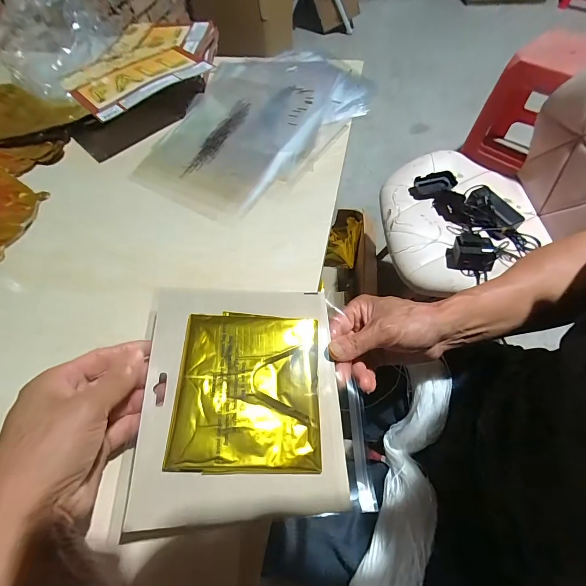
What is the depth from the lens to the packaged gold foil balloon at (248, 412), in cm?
28.7
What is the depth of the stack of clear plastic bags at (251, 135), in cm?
50.6
